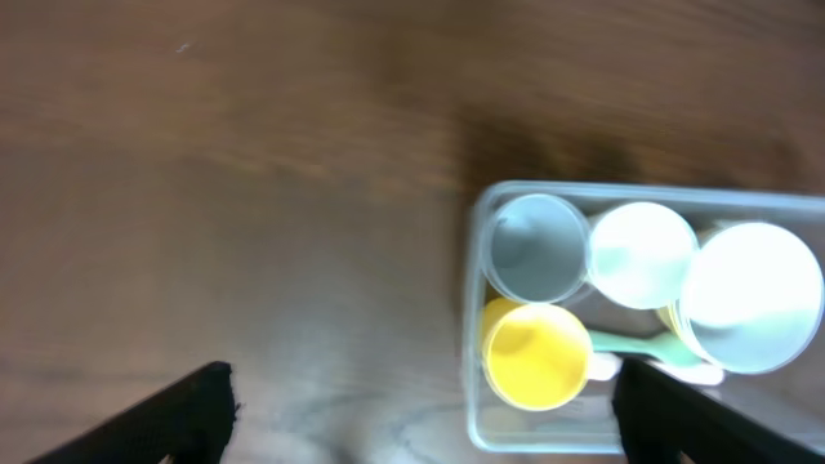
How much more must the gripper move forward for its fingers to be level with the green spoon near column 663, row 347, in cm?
~23.1 cm

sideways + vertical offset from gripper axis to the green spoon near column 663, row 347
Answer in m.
right by 0.230 m, then down by 0.195 m

